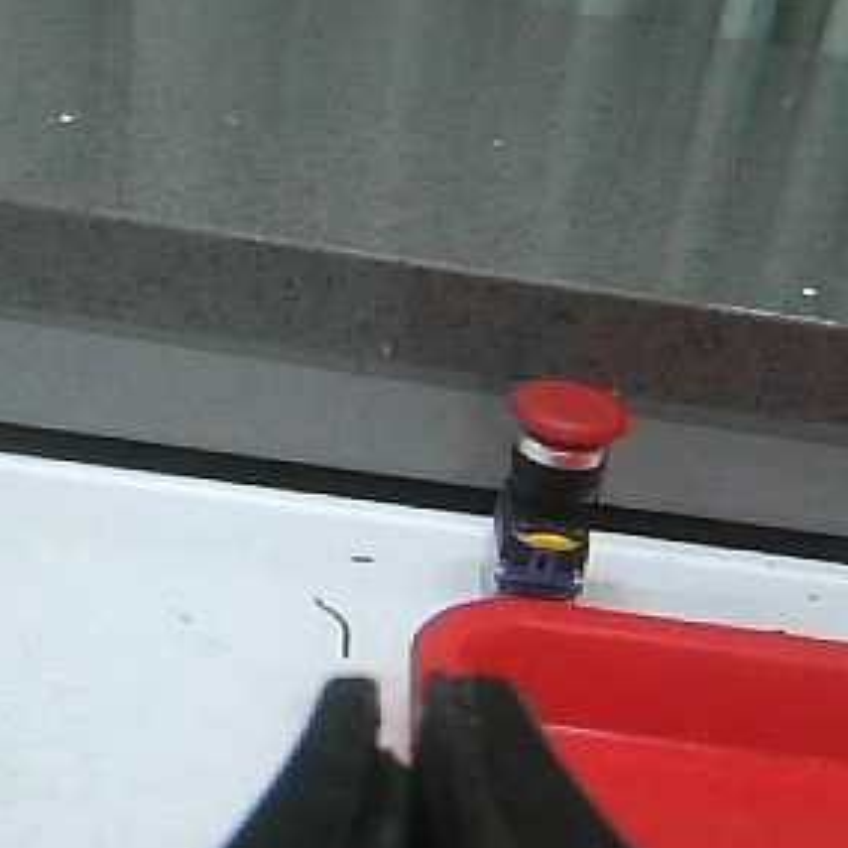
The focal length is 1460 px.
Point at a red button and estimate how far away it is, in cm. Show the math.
Pixel: (563, 412)
Edge pixels: (516, 413), (626, 413)
Size in the image = 626 - 516 = 110 px
Real size ≈ 3.6 cm
Distance from the camera = focal length × real size / size in the image = 1460 × 3.6 / 110 = 47.8 cm
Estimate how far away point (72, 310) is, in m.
0.517
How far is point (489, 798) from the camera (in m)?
0.097
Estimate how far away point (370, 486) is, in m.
0.559
